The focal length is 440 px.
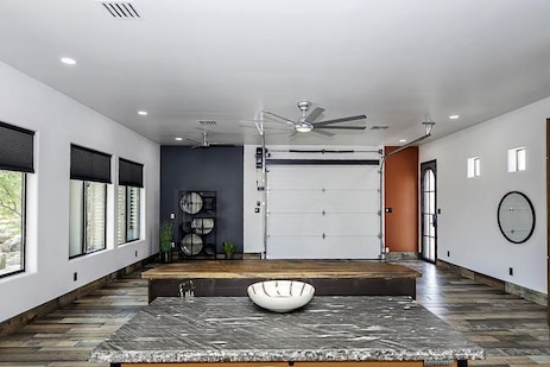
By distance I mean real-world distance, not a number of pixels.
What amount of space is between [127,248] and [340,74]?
532 cm

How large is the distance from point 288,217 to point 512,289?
474 cm

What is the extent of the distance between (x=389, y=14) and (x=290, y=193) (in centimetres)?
674

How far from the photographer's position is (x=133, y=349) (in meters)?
1.55

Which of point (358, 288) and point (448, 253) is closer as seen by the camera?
point (358, 288)

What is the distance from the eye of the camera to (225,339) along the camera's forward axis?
1.66 meters

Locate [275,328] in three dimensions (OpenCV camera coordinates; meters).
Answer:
(0.00, 0.60, 1.79)

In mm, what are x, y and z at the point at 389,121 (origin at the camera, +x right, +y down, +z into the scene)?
(1799, -968, 6864)

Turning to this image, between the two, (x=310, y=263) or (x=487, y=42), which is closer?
(x=487, y=42)

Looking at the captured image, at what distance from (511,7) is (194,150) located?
773cm

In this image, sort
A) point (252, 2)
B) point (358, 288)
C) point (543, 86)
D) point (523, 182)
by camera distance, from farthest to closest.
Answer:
point (523, 182), point (543, 86), point (358, 288), point (252, 2)

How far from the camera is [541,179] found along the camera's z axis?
5.54 m

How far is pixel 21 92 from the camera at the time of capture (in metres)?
4.49

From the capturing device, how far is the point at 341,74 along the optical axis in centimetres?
438

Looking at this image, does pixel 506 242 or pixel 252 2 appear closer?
pixel 252 2

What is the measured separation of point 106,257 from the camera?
687 cm

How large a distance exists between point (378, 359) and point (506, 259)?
5696 mm

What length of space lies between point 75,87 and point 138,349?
423 cm

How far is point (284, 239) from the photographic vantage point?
964 cm

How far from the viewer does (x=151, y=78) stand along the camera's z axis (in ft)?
15.1

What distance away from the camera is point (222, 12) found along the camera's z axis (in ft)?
9.86

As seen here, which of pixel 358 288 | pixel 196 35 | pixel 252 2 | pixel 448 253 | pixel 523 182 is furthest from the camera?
pixel 448 253

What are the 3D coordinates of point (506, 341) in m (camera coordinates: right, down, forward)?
(2.20, 1.50, 4.05)
